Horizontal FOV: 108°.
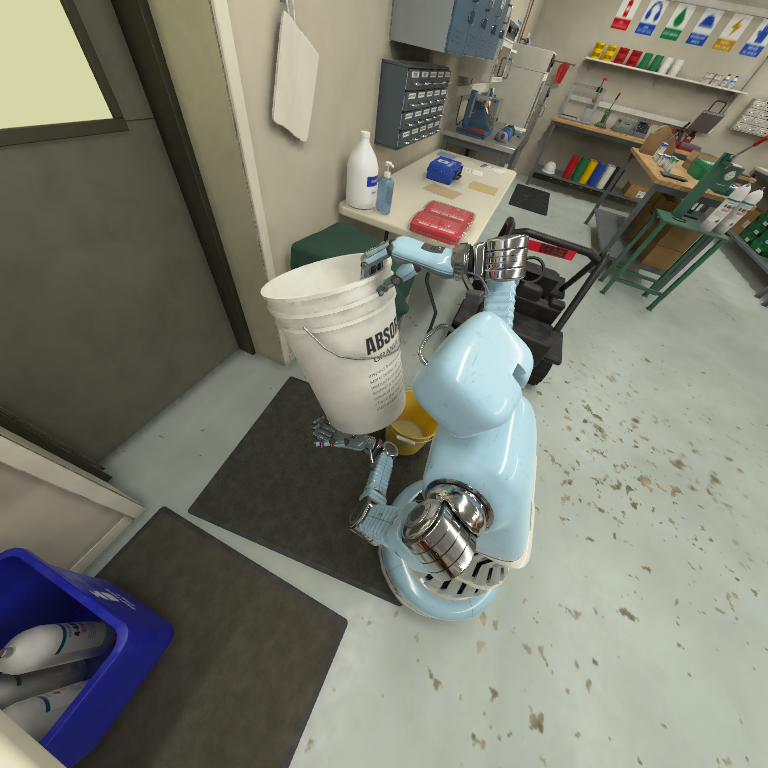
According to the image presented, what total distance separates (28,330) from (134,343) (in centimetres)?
30.4

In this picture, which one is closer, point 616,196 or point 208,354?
point 208,354

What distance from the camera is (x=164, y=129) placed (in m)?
0.922

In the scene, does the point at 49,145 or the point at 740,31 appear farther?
the point at 740,31

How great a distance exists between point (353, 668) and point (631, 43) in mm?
7676

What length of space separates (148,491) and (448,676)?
137.7cm

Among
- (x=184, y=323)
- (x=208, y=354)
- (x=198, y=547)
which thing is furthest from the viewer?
(x=208, y=354)

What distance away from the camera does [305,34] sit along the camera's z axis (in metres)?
0.930

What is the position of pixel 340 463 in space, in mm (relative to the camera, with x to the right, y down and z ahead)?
(-216, 396, 1381)

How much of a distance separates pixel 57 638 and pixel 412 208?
2.112m

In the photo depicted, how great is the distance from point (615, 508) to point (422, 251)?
1735mm

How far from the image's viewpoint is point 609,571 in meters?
1.260

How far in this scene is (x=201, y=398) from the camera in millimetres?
1495

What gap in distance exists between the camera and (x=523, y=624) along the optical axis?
1.095 m

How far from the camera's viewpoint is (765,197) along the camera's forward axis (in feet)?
14.712

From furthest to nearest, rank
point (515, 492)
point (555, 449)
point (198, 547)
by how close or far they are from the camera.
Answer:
point (555, 449) > point (198, 547) > point (515, 492)

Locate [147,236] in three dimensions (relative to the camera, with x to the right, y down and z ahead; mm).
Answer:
(-875, -546, 1026)

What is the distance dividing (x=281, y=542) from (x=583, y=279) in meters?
3.696

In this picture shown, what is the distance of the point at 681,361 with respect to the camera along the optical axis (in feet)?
7.729

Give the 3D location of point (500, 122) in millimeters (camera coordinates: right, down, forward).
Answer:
(1338, -3004, 3187)

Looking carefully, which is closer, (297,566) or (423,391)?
(423,391)

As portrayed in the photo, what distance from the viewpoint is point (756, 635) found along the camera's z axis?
1188 mm

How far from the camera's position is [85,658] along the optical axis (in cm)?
83.1
